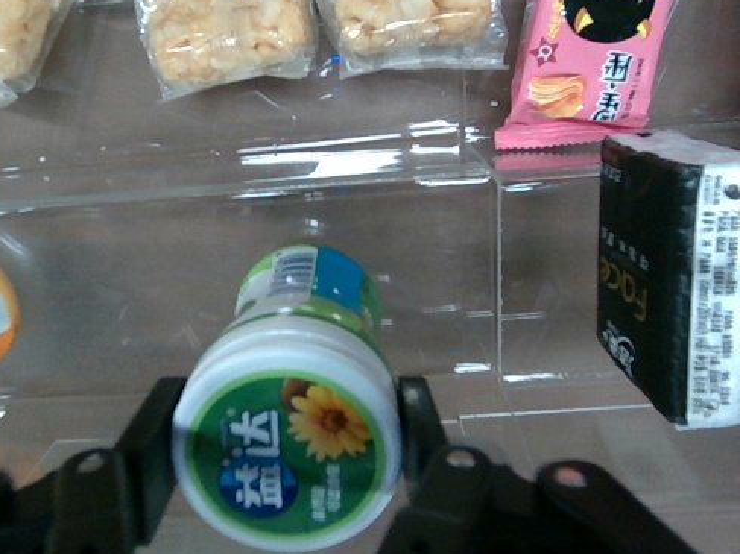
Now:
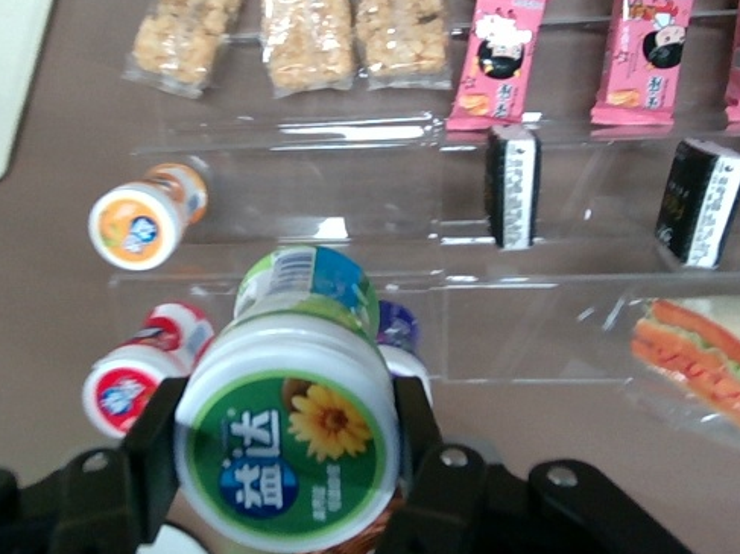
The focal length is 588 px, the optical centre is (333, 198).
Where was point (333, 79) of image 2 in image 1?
[272, 60]
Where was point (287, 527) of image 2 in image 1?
moved
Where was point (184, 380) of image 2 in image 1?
on the gripper
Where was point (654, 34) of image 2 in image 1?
out of view
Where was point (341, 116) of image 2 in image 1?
[292, 133]
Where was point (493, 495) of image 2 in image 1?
on the gripper
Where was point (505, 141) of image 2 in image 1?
[692, 170]
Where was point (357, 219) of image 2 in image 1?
hidden
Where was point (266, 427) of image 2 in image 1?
moved
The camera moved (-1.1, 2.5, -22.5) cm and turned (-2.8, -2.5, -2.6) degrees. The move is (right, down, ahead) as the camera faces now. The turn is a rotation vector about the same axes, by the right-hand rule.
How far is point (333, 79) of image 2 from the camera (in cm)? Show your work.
Match in image 1: (272, 60)
Lens distortion: small
Corrected for the turn = (272, 60) rotated by (2.8, 2.5, 2.6) degrees = (304, 28)
Parallax in y = 28 − 79 = -51 px
Pixels from centre = 28 − 198 = -170 px
Depth = (focal length × move down − pixels from centre × move ahead) / parallax = (588 × 2.5 − (-170) × (-22.5)) / (-51) = (1470 − 3825) / (-51) = -2355 / (-51) = 46.2 cm
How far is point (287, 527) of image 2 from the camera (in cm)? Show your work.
Match in image 1: it moved, so can't triangulate
Depth by eye ≈ 13.7 cm
